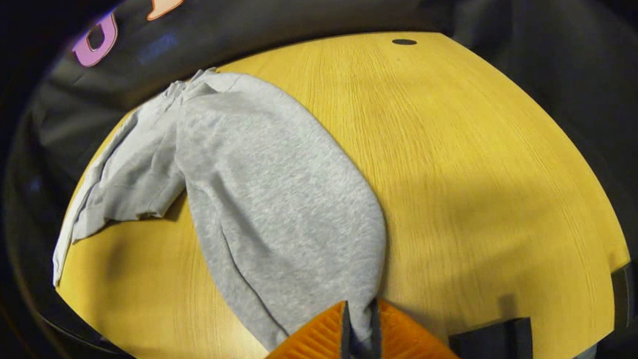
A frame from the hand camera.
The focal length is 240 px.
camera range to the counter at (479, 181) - 18.0 centimetres
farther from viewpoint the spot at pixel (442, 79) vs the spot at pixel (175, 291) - the spot at pixel (442, 79)
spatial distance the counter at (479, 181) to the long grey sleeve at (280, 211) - 18.2 centimetres
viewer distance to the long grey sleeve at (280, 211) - 20.1 centimetres
